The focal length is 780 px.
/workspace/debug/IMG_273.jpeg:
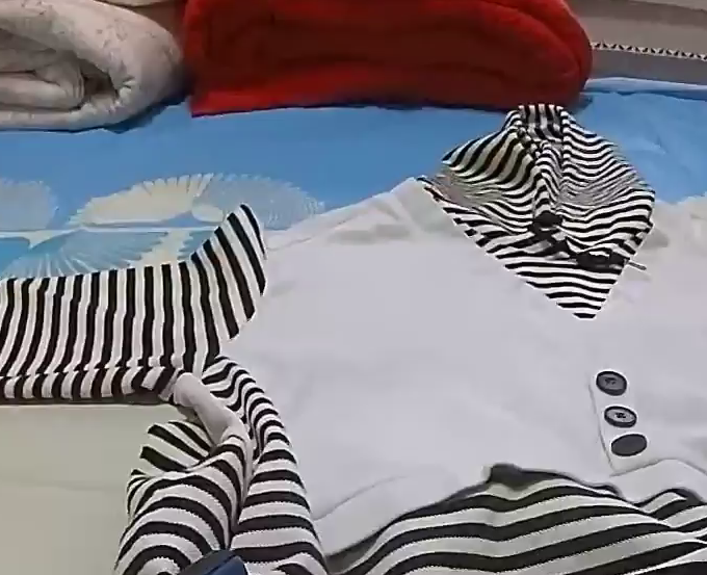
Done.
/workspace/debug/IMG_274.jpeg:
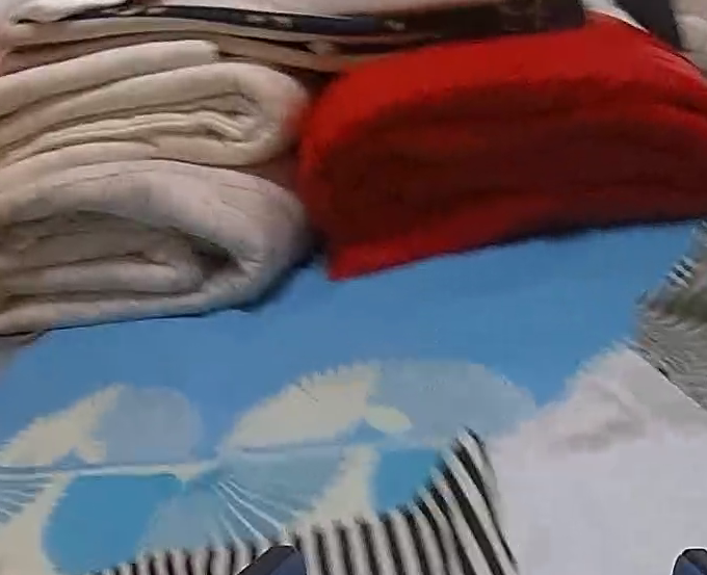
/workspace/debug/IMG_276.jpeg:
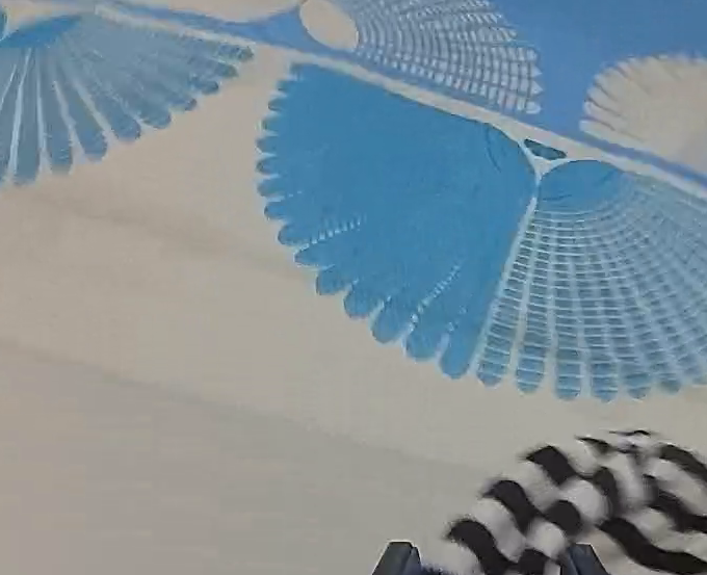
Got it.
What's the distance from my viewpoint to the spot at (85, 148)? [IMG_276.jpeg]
32.1 cm.

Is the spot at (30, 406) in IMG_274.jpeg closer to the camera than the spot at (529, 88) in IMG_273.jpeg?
Yes.

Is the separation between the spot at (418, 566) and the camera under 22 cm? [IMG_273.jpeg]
No.

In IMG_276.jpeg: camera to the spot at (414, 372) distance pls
26.9 cm.

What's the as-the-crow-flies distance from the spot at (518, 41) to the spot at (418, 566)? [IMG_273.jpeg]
86.6 cm.

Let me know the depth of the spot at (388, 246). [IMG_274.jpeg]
99.0 cm.

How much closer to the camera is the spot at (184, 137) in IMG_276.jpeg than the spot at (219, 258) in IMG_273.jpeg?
27.3 cm.

